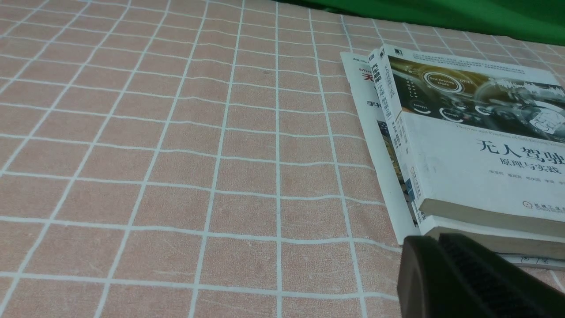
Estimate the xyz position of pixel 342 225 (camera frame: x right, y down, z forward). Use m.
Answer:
(0.044, 0.046, 0.301)

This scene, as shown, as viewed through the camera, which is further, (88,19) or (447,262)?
(88,19)

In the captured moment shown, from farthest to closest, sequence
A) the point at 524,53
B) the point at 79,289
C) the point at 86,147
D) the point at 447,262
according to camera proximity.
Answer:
1. the point at 524,53
2. the point at 86,147
3. the point at 79,289
4. the point at 447,262

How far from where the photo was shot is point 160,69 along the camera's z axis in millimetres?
444

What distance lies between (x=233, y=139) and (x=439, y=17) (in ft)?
1.462

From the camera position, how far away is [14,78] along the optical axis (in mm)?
396

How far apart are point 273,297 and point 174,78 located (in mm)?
279

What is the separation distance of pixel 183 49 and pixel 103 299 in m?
0.332

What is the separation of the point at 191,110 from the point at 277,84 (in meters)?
0.111

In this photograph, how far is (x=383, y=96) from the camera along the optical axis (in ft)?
1.353

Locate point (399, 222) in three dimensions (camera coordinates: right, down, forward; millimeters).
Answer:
(88, 45, 304)

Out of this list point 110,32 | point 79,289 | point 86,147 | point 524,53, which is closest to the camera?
point 79,289

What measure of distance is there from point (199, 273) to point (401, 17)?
0.548 m

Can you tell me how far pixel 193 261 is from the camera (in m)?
0.264

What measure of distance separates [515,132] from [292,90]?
8.82 inches

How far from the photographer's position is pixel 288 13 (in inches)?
24.18

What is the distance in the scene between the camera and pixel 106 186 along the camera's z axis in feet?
1.007

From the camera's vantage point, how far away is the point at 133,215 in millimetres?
289

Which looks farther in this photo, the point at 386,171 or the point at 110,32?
the point at 110,32

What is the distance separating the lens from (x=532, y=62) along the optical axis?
0.573 meters

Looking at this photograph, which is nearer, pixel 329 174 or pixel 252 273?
pixel 252 273

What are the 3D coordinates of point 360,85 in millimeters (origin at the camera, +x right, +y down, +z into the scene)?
(90, -92, 468)

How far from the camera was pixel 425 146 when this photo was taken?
0.321m
